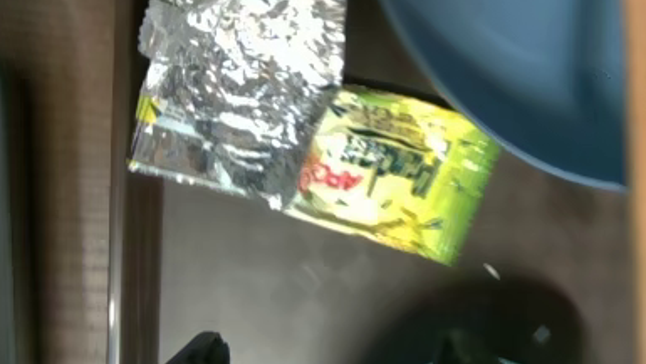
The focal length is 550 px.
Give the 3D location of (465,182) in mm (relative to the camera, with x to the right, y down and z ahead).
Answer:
(55, 0, 211)

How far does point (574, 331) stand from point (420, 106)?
12.2 centimetres

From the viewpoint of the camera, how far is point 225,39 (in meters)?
0.166

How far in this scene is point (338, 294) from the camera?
0.211 m

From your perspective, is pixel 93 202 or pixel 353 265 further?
pixel 353 265

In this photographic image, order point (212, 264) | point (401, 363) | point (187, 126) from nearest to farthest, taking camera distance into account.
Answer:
point (187, 126) < point (212, 264) < point (401, 363)

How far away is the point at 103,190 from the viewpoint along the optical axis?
190 mm

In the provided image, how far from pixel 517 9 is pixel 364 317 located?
13.3 cm

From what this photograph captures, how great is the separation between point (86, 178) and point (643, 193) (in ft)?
0.597

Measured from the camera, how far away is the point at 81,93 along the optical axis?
183mm

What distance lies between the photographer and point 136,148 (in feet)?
0.580

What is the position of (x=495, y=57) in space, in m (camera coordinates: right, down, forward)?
(0.066, -0.047, 0.205)

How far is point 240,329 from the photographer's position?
0.206 meters

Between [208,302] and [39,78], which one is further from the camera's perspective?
[208,302]

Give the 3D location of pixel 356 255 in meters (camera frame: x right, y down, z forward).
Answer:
(0.013, 0.028, 0.211)

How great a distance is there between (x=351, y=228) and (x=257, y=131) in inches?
2.02

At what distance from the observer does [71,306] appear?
0.634ft

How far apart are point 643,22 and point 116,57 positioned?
174mm

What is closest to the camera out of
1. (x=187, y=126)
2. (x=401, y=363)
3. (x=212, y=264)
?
(x=187, y=126)

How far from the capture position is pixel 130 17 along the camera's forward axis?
0.181 meters

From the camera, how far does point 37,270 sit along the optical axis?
18.9cm

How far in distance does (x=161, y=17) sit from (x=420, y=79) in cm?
9.6
